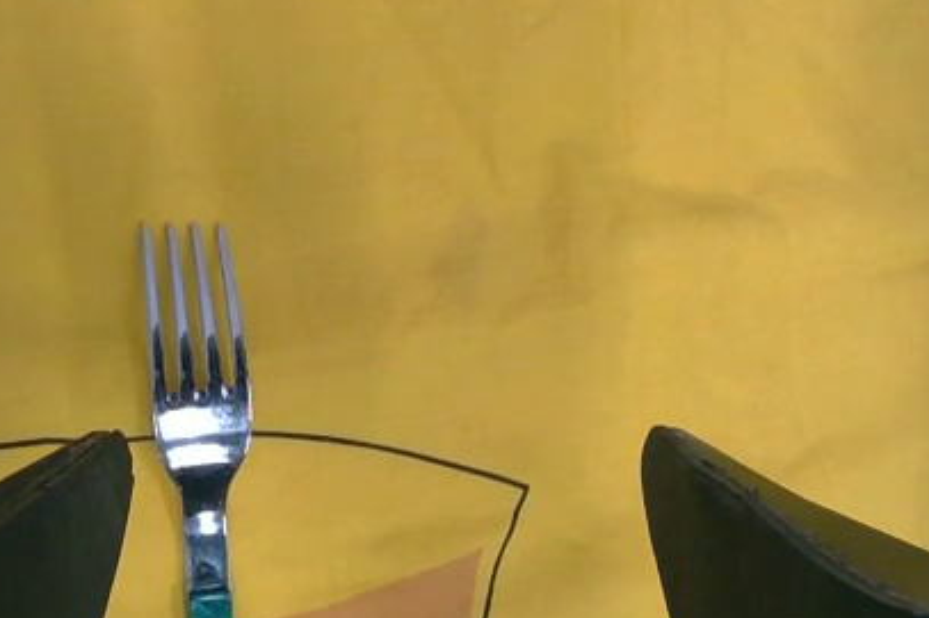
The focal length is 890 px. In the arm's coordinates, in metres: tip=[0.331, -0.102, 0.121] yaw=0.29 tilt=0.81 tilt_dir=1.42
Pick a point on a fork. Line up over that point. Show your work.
Fork: at (206, 416)
Where the gripper would land: (244, 362)
Gap right in the picture ≈ -0.010 m
Gap up in the picture ≈ -0.013 m
Picture right, in the arm's axes = (cos(yaw), sin(yaw)) = (cos(0.29), sin(0.29)) = (0.958, 0.286)
Picture up, in the arm's axes = (-sin(yaw), cos(yaw)) = (-0.286, 0.958)
Move = gap right × picture right + gap up × picture up = -0.010 × (0.958, 0.286) + (-0.013) × (-0.286, 0.958) = (-0.006, -0.015) m
Target = tip + move = (0.331, -0.102) + (-0.006, -0.015) = (0.325, -0.117) m
Length of the move = √((-0.006)² + (-0.015)²) = 0.016 m
Already lined up (within 0.02 m)? 0.016 < 0.02, so yes
